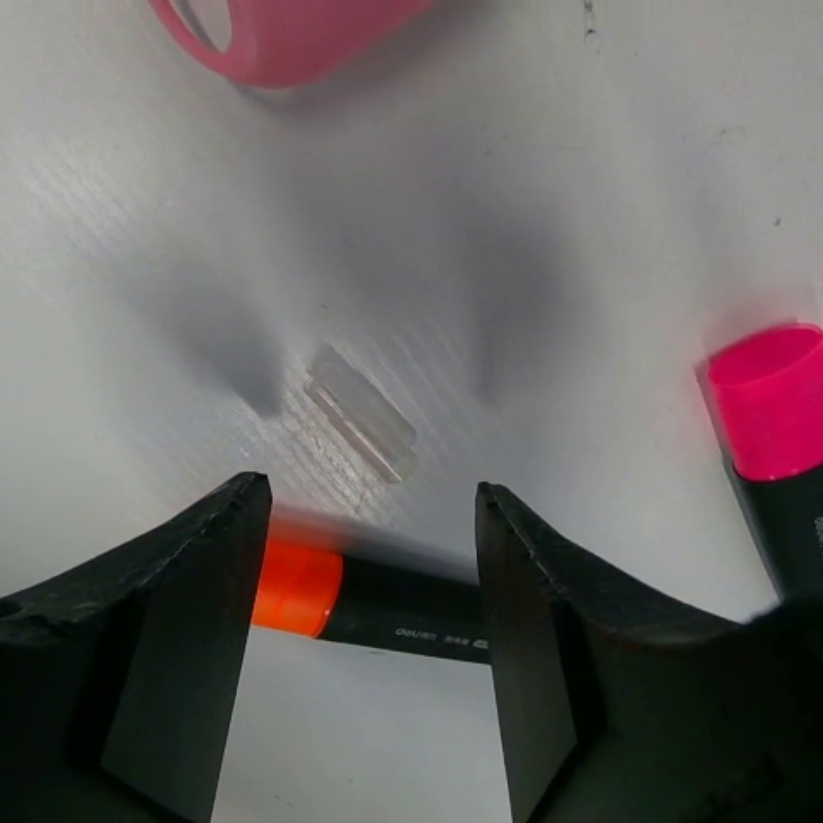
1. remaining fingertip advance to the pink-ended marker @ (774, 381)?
Around 2 cm to go.
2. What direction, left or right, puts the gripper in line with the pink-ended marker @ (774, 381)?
That's right.
